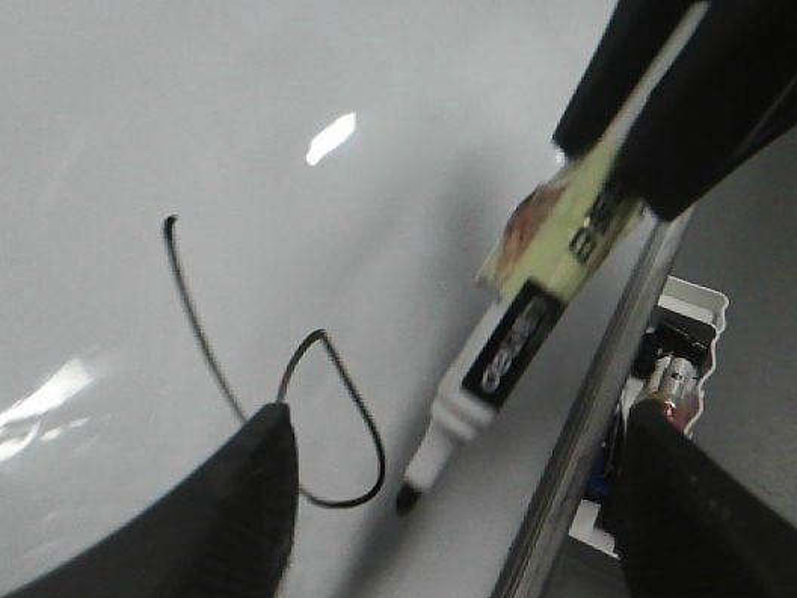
Q: In the direction the fingers point, how far is the marker at (565, 228) ahead of the jaws, in cm? Reply in plain English.
A: 6.2 cm ahead.
Q: For alignment with the marker at (565, 228), is a left correction of the hand required? (yes/no)
A: No
Q: Gripper-frame vertical error to the marker at (565, 228), in cm? Reply in plain English.
A: Moving 1.7 cm up aligns it.
